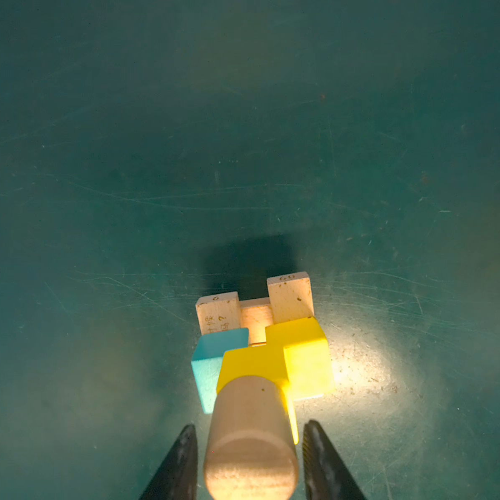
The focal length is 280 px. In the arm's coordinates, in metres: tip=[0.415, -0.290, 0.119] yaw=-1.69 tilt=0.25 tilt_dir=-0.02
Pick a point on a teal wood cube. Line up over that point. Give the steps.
Teal wood cube: at (213, 361)
Going straight down, the gripper lands at: (246, 438)
Error right in the picture ~ -0.018 m
Error up in the picture ~ 0.000 m
Picture right, in the arm's axes = (cos(yaw), sin(yaw)) = (cos(-1.69), sin(-1.69)) = (-0.119, -0.993)
Picture up, in the arm's axes = (-sin(yaw), cos(yaw)) = (0.993, -0.119)
Move = error right * picture right + error up * picture up = -0.018 * (-0.119, -0.993) + 0.000 * (0.993, -0.119) = (0.002, 0.018) m
Target = tip + move = (0.415, -0.290) + (0.002, 0.018) = (0.417, -0.272) m
Distance to move = sqrt(0.002**2 + 0.018**2) = 0.018 m
Lined up before the move (within 0.02 m)? 0.018 < 0.02, so yes
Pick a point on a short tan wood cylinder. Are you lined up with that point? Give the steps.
Short tan wood cylinder: at (250, 402)
Going straight down, the gripper lands at: (246, 438)
Error right in the picture ~ 0.001 m
Error up in the picture ~ 0.013 m
Picture right, in the arm's axes = (cos(yaw), sin(yaw)) = (cos(-1.69), sin(-1.69)) = (-0.119, -0.993)
Picture up, in the arm's axes = (-sin(yaw), cos(yaw)) = (0.993, -0.119)
Move = error right * picture right + error up * picture up = 0.001 * (-0.119, -0.993) + 0.013 * (0.993, -0.119) = (0.013, -0.003) m
Target = tip + move = (0.415, -0.290) + (0.013, -0.003) = (0.428, -0.293) m
Distance to move = sqrt(0.013**2 + (-0.003)**2) = 0.013 m
Lined up (within 0.02 m)? 0.013 < 0.02, so yes
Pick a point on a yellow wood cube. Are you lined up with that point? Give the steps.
Yellow wood cube: at (306, 359)
Going straight down, the gripper lands at: (246, 438)
Error right in the picture ~ 0.029 m
Error up in the picture ~ 0.000 m
Picture right, in the arm's axes = (cos(yaw), sin(yaw)) = (cos(-1.69), sin(-1.69)) = (-0.119, -0.993)
Picture up, in the arm's axes = (-sin(yaw), cos(yaw)) = (0.993, -0.119)
Move = error right * picture right + error up * picture up = 0.029 * (-0.119, -0.993) + 0.000 * (0.993, -0.119) = (-0.003, -0.029) m
Target = tip + move = (0.415, -0.290) + (-0.003, -0.029) = (0.412, -0.319) m
Distance to move = sqrt((-0.003)**2 + (-0.029)**2) = 0.029 m
Lined up (within 0.02 m)? 0.029 >= 0.02, so no
